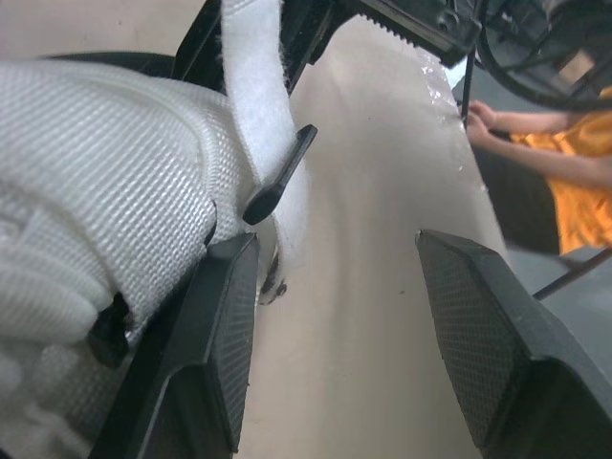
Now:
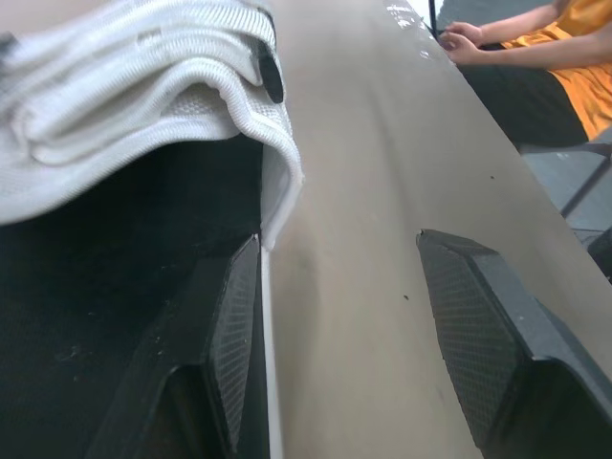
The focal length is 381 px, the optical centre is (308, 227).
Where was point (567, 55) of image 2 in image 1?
[567, 172]
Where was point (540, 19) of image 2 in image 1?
[551, 125]
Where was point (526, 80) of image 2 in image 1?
[524, 180]
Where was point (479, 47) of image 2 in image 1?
[489, 130]
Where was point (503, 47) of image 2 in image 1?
[511, 139]
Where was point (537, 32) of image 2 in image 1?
[545, 136]
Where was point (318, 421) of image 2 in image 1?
out of view
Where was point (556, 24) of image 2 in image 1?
[563, 136]
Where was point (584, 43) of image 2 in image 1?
[585, 166]
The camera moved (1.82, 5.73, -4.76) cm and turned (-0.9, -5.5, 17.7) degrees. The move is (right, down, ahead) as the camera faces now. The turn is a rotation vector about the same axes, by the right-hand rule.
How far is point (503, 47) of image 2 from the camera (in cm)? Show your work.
Same point in image 1: (511, 139)
Lens distortion: small
Corrected for the turn = (511, 139) rotated by (0.9, 5.5, -17.7) degrees = (521, 61)
Shift in x = 521 − 503 = 18 px
Pixels from centre = 521 − 308 = 213 px
Depth = (focal length × move right − pixels from centre × move ahead) ÷ shift = (381 × 1.82 − 213 × (-4.76)) ÷ 18 = (693.42 − (-1013.88)) ÷ 18 = 1707.3 ÷ 18 = 94.8 cm
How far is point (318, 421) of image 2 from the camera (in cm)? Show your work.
Same point in image 1: out of view, so can't triangulate
Estimated depth ≈ 9.8 cm
